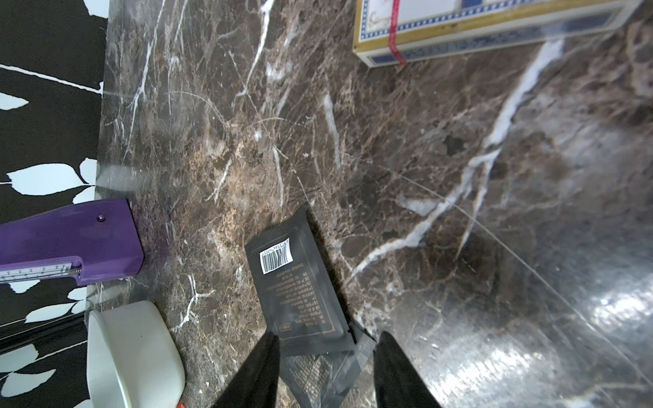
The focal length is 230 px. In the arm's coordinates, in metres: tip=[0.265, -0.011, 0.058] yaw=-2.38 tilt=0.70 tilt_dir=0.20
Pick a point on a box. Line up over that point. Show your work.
Box: at (440, 27)
Spot straight below the gripper: (374, 292)
Gap right in the image ≈ 0.033 m
Gap up in the image ≈ 0.117 m
Image right, in the arm's axes = (cos(yaw), sin(yaw)) = (cos(-2.38), sin(-2.38)) = (-0.724, -0.690)
Image up, in the arm's axes = (-sin(yaw), cos(yaw)) = (0.690, -0.724)
Move = gap right × image right + gap up × image up = 0.033 × (-0.724, -0.690) + 0.117 × (0.690, -0.724) = (0.057, -0.107) m
Target = tip + move = (0.265, -0.011) + (0.057, -0.107) = (0.322, -0.118) m
Length of the move = √(0.057² + (-0.107)²) = 0.121 m
Lined up before moving (within 0.02 m)? 0.121 ≥ 0.02, so no
